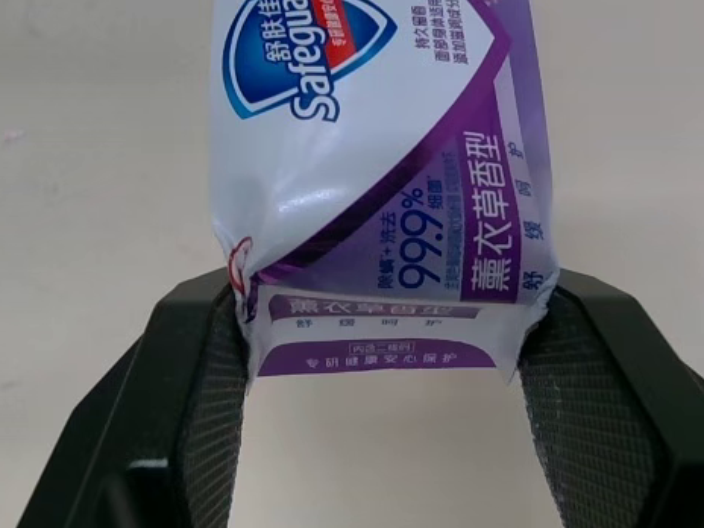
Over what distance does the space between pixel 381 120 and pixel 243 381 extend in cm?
4.7

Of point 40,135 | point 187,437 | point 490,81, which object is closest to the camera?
point 187,437

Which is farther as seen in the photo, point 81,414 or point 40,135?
point 40,135

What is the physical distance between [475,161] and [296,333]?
0.035m

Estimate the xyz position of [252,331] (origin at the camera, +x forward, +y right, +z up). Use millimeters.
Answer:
(86, -15, -10)

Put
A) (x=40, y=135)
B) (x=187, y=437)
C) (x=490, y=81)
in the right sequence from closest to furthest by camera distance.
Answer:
(x=187, y=437) → (x=490, y=81) → (x=40, y=135)

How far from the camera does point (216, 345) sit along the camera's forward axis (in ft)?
0.250

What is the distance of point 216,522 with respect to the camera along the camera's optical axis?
75 mm

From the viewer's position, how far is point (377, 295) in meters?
0.080

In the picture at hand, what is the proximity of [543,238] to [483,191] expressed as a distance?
11 millimetres

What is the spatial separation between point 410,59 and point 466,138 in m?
0.015

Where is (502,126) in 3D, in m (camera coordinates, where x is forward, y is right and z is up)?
(0.084, 0.021, 0.019)

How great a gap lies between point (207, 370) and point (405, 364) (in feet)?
0.118

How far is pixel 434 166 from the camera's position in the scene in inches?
3.09

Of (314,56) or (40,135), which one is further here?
(40,135)

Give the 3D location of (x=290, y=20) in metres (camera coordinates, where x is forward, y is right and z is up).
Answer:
(0.088, -0.009, 0.037)

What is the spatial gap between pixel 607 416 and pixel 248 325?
48 mm

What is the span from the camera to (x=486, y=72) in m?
0.087

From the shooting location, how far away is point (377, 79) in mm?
83

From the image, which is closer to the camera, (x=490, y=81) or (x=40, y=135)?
(x=490, y=81)

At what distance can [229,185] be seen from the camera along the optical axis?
0.272 ft

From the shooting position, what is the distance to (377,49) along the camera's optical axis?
86 millimetres

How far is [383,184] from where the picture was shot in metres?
0.077
